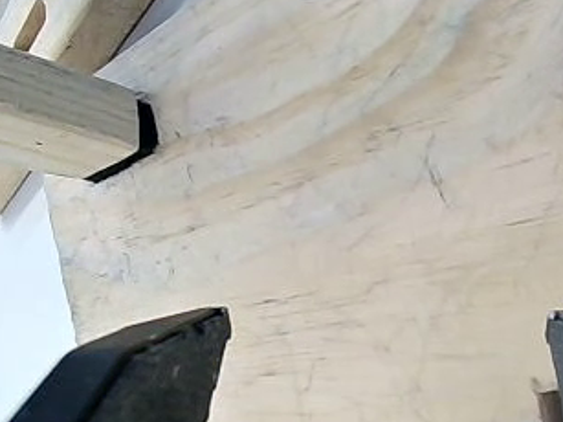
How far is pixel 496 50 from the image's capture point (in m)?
0.113

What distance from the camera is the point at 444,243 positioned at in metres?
0.119

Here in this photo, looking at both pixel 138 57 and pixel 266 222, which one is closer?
pixel 266 222

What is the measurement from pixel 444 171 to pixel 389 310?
35 mm

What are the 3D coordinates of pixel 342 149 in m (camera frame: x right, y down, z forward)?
(0.015, -0.015, 0.141)

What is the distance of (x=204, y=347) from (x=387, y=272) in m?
0.052

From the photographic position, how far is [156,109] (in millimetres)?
195

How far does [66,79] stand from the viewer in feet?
0.609

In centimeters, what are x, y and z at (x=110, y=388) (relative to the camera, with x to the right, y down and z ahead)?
(-1.9, 2.1, 6.7)

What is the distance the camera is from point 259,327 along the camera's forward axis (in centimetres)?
15.9

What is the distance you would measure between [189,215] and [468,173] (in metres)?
0.095

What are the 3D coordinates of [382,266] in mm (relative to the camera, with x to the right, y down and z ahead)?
(24, 13, 131)

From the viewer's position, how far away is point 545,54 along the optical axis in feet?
0.349

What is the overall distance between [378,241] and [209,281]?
0.063m

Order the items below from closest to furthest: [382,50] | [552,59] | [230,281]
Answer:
[552,59] → [382,50] → [230,281]

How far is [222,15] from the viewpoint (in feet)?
0.574

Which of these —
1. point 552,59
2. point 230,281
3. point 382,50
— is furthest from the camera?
point 230,281

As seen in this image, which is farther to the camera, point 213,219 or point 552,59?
point 213,219

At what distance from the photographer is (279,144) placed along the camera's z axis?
15.7 centimetres

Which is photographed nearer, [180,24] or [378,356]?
[378,356]

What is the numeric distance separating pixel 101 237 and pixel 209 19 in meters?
0.086

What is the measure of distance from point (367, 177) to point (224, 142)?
0.053 metres

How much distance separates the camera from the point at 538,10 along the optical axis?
0.354ft
